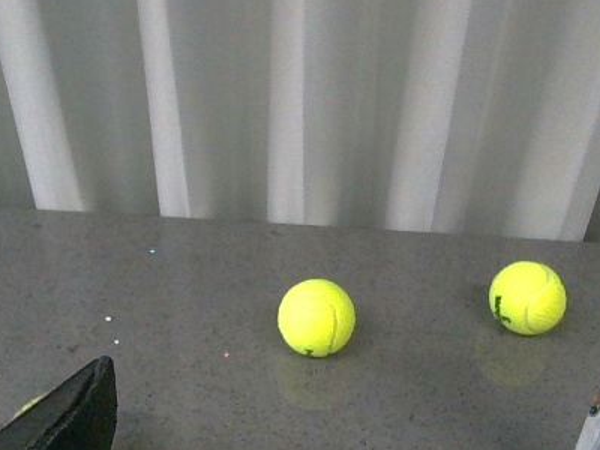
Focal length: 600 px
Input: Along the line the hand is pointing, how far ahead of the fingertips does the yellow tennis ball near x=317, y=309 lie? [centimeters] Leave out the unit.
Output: 34.1
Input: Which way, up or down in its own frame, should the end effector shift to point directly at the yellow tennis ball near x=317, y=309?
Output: down
